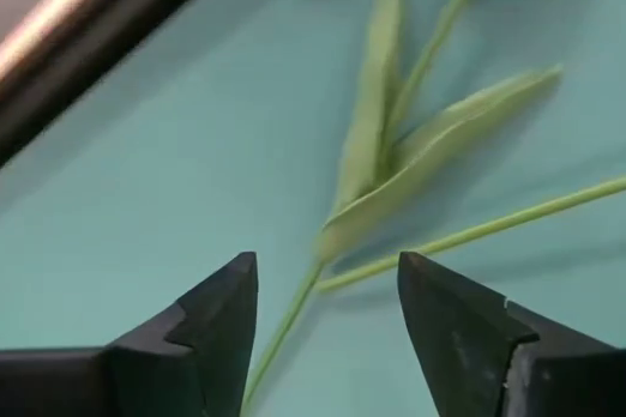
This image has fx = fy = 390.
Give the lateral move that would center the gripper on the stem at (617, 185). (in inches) Right: 3.8 inches.
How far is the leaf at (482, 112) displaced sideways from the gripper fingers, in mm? Right: 52 millimeters.
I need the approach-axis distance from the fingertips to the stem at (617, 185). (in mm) 28 millimeters.
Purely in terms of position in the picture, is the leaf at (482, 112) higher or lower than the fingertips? Higher.
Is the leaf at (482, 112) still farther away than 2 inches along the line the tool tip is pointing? No.
